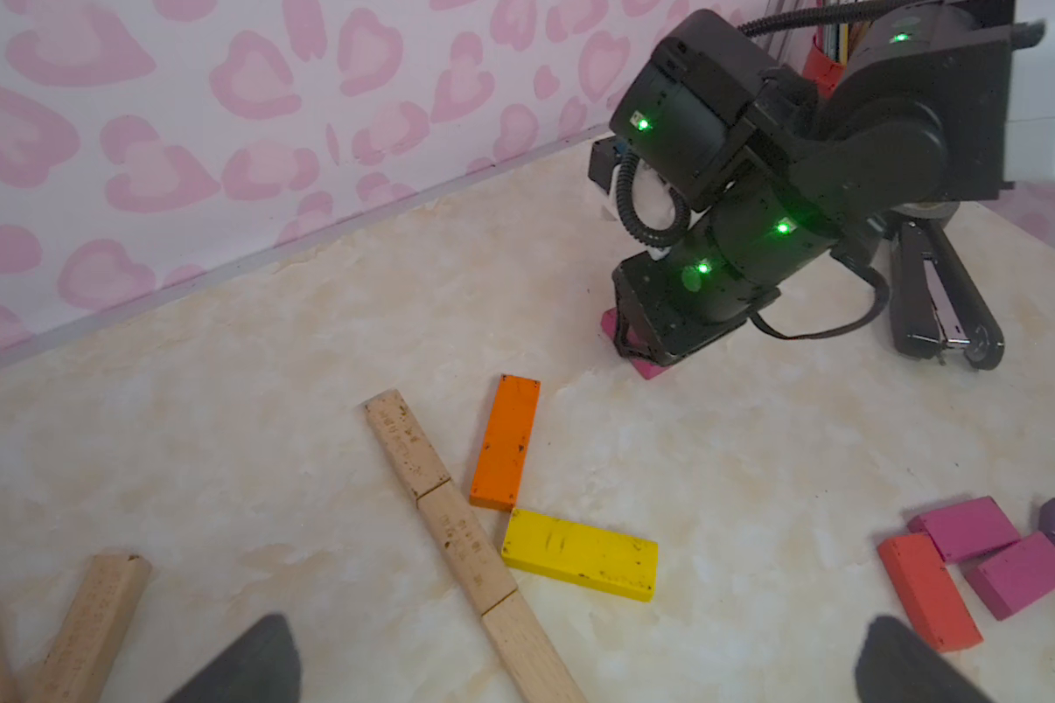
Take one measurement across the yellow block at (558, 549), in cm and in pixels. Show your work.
Physical span ≈ 8.9 cm
Edges: (505, 536), (655, 573)
Apparent span = √((655 - 505)² + (573 - 536)²) = 154 px
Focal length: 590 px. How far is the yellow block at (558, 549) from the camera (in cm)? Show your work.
Distance from the camera = focal length · physical span / apparent span = 590 · 8.9 / 154 = 34.1 cm
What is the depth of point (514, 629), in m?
0.315
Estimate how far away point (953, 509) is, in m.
0.383
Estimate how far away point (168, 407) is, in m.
0.396
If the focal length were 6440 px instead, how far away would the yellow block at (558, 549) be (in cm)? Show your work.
Distance from the camera = focal length · physical span / apparent span = 6440 · 8.9 / 154 = 372.2 cm
